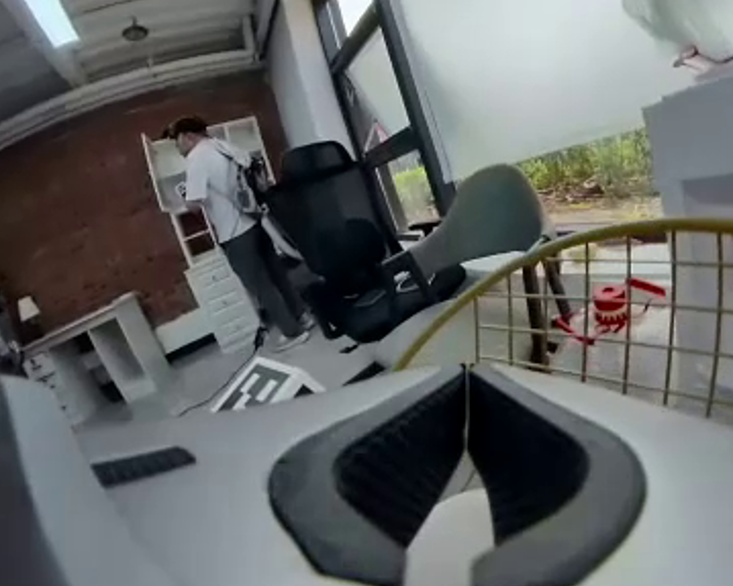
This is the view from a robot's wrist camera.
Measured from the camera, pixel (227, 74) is 2.796m away.
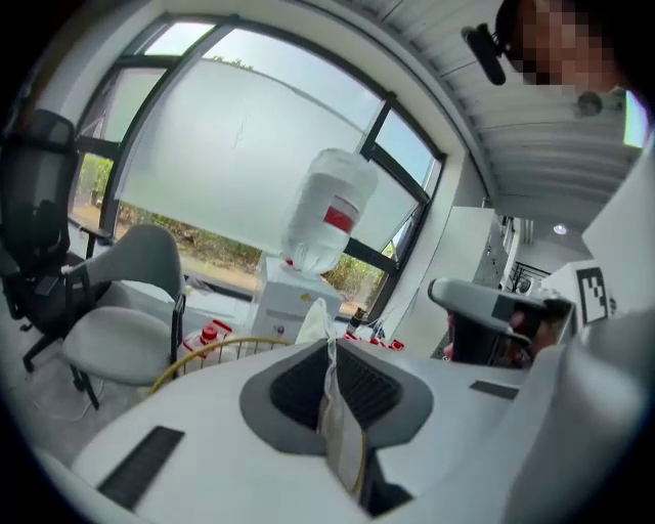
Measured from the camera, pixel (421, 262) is 1.305m away.
